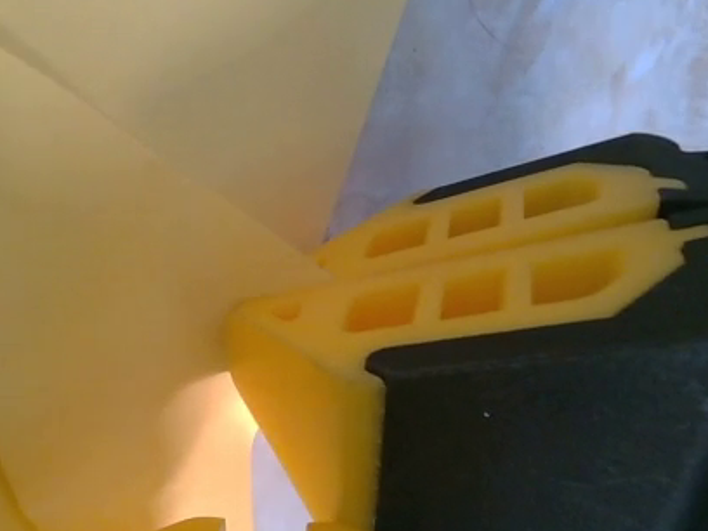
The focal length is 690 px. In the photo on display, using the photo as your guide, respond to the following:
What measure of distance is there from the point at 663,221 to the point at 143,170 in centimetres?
7.0

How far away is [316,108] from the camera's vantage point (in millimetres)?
116

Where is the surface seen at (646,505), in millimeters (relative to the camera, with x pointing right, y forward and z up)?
(30, 74, -25)

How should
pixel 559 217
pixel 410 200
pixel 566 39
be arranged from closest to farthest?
pixel 559 217, pixel 410 200, pixel 566 39

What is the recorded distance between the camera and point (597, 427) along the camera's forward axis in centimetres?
7.2

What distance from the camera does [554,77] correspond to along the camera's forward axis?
18.3 cm

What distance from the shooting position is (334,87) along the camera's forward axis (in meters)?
0.118

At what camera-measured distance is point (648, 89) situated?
0.240 meters

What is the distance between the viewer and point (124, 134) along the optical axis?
3.44 inches

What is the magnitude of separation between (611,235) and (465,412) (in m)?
0.035

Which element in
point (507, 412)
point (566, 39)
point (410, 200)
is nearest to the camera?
point (507, 412)

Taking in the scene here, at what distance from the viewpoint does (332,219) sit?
0.125m

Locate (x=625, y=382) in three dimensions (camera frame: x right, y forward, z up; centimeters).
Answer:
(2.6, 7.1, -1.2)

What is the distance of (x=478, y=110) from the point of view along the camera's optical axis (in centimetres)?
15.7

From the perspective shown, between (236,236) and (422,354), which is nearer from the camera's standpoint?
(422,354)

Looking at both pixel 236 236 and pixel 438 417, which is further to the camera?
pixel 236 236

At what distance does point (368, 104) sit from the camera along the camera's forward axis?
12.6 centimetres

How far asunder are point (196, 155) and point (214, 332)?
0.028m

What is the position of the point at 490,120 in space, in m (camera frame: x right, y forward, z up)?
(0.030, 0.162, 0.033)

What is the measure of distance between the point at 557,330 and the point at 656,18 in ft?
0.624

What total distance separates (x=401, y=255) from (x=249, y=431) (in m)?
0.042

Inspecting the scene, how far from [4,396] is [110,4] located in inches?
2.00

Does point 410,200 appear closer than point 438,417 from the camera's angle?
No
